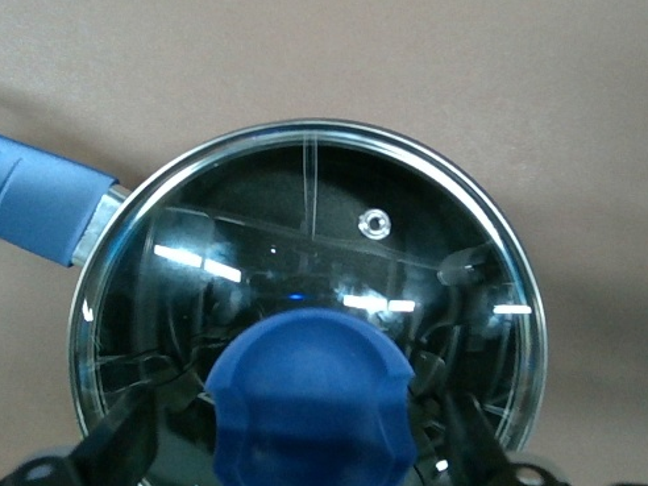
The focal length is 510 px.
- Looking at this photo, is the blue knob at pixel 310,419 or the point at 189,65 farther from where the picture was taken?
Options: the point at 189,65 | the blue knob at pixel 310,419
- the point at 189,65
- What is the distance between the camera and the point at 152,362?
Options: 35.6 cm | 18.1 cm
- 18.1 cm
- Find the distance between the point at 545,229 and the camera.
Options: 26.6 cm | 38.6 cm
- 26.6 cm
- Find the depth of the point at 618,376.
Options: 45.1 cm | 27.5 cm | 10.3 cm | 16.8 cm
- 27.5 cm
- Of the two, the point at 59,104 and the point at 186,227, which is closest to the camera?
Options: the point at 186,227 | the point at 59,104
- the point at 186,227
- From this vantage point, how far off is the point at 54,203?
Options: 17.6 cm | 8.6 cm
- 17.6 cm
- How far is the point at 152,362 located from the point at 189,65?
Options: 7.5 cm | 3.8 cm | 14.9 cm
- 14.9 cm
